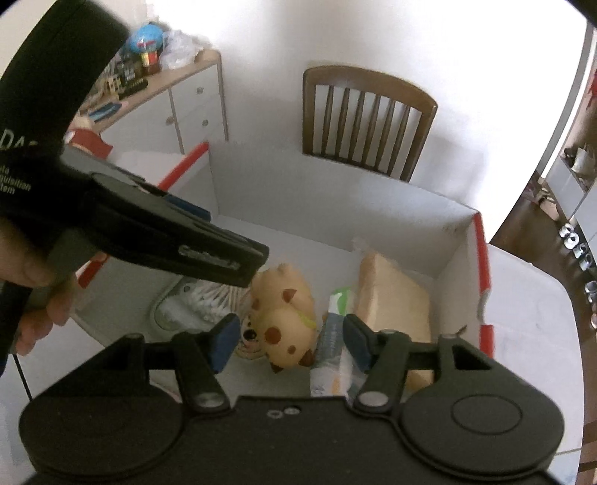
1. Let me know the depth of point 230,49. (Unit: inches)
The camera is separated from point 230,49 by 31.5in.
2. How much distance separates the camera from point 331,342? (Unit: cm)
In camera coordinates, point 331,342 has a depth of 18.2cm.
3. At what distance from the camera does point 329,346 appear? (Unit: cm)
The distance from the camera to point 329,346 is 18.0cm.
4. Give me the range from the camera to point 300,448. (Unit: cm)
The camera sees point 300,448 at a depth of 4.2cm.
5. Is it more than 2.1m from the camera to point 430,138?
No.
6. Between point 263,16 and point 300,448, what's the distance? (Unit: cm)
Measured in 3D, the distance from point 263,16 to point 300,448 is 105.4cm.
